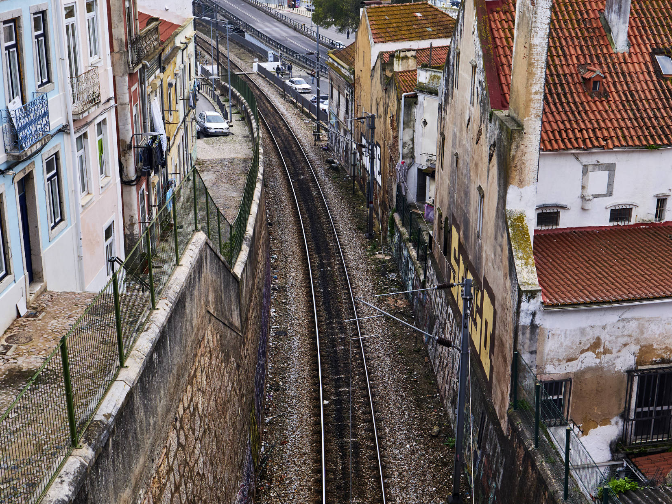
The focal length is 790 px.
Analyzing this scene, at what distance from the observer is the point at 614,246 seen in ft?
68.8

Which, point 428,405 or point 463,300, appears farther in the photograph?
point 428,405

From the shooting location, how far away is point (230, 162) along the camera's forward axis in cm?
4407

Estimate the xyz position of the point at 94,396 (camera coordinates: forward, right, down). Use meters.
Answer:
(10.65, -3.22, 1.94)

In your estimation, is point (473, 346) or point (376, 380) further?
point (376, 380)

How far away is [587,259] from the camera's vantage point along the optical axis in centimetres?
2023

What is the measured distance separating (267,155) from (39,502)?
4648cm

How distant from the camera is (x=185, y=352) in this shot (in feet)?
49.8

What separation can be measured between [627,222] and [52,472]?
17.8 meters

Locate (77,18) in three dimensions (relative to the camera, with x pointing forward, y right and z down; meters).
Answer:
(19.56, -6.40, -5.78)

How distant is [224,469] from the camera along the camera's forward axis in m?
18.1

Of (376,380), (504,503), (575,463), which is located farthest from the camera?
(376,380)

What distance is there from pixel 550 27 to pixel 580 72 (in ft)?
5.12

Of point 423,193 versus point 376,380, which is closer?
point 376,380

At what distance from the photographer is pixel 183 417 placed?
48.1 ft

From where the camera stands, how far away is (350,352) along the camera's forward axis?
29.1 m

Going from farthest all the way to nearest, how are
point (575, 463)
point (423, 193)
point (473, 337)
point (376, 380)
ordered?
point (423, 193) → point (376, 380) → point (473, 337) → point (575, 463)

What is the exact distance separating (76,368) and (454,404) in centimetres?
1605

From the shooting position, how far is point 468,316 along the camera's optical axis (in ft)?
66.5

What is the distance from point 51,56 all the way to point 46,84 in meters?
0.65

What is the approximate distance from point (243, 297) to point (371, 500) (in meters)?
6.73

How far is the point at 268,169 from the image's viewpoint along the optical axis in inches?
2014

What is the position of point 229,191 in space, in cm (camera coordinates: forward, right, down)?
(3754, -505, -287)
